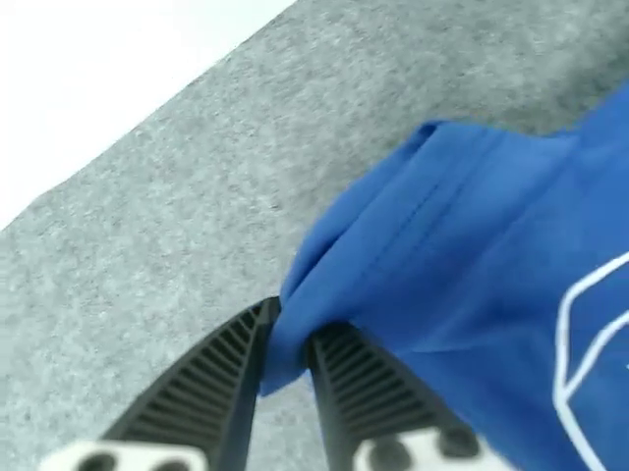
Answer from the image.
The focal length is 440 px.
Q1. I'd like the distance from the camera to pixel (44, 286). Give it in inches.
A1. 11.2 in

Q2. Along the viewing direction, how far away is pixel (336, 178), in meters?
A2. 0.240 m

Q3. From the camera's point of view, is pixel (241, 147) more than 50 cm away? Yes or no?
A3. no

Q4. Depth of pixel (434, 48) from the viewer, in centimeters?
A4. 23.8 cm

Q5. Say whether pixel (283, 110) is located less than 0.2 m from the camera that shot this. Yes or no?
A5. no

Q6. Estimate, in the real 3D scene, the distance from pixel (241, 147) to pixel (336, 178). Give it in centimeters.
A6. 6.3 cm

